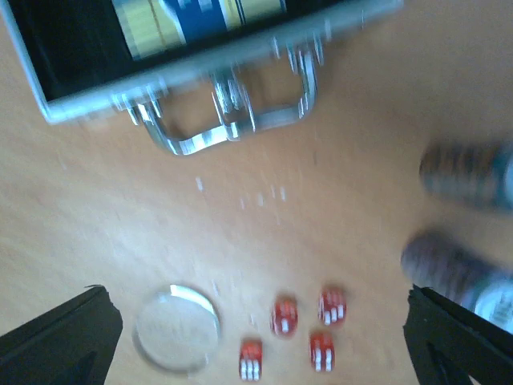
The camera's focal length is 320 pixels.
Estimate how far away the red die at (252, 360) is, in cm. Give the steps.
True size ~ 1.5 cm
Endpoints: (240, 359), (262, 361)
Size in the image = sqrt((262 - 240)**2 + (361 - 359)**2) = 22 px
Depth = focal length * true size / size in the image = 320 * 1.5 / 22 = 21.8 cm
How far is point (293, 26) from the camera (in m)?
0.166
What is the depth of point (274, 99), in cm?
20.1
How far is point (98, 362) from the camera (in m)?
0.083
